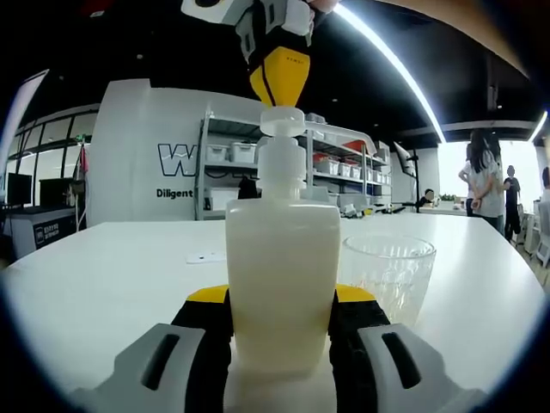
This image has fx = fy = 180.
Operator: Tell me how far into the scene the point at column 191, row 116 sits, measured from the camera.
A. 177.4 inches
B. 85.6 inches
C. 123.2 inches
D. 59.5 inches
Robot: B.
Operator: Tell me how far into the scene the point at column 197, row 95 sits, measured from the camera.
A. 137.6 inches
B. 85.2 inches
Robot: B.
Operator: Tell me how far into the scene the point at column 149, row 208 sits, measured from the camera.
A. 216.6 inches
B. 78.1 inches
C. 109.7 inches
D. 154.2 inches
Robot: B.
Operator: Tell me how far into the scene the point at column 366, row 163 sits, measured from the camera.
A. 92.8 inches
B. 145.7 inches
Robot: B.
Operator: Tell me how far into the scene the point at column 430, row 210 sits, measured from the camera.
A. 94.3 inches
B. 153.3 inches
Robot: A.
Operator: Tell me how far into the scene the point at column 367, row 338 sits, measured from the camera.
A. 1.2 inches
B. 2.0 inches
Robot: B.
